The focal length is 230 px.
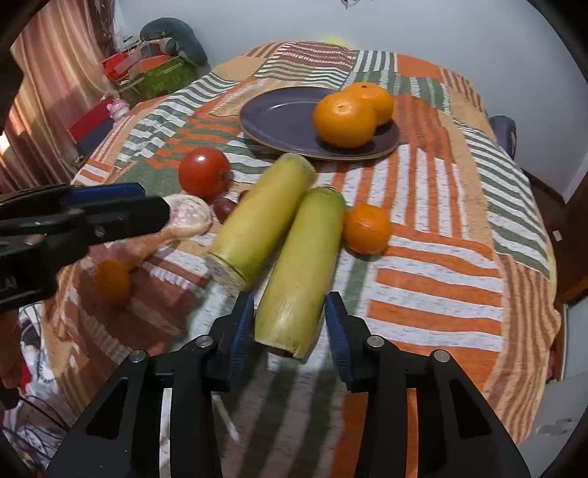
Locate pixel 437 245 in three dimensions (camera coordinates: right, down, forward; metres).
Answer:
(0.122, 0.001, 0.156)

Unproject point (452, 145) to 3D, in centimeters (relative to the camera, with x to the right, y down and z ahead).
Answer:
(21.5, -12.8, 21.8)

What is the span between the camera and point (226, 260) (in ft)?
0.411

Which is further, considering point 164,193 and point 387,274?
point 164,193

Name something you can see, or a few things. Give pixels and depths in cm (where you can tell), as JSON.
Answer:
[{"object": "striped patchwork cloth", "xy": [441, 238], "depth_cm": 16.0}, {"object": "curtain", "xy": [48, 91]}, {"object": "red tomato", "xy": [204, 176], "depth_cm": 17.8}, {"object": "pale peeled fruit", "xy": [187, 218], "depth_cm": 17.2}, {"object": "purple plate", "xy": [287, 121], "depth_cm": 24.7}]

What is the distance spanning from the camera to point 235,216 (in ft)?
0.464

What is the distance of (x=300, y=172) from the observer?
6.40 inches

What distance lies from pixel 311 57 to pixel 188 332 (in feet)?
1.961

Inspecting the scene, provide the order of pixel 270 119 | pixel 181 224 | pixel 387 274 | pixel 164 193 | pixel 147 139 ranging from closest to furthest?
pixel 387 274
pixel 181 224
pixel 164 193
pixel 270 119
pixel 147 139

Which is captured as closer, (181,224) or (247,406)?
(247,406)

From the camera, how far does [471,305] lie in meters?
0.122

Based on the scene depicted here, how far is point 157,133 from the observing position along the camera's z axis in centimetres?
27.0

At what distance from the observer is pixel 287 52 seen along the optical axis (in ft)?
1.368

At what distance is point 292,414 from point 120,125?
0.502 metres

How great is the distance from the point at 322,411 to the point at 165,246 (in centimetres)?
16.4

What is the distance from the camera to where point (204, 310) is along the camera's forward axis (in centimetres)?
13.6

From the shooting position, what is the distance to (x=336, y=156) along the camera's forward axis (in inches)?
7.97

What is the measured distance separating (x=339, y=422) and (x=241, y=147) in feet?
0.852
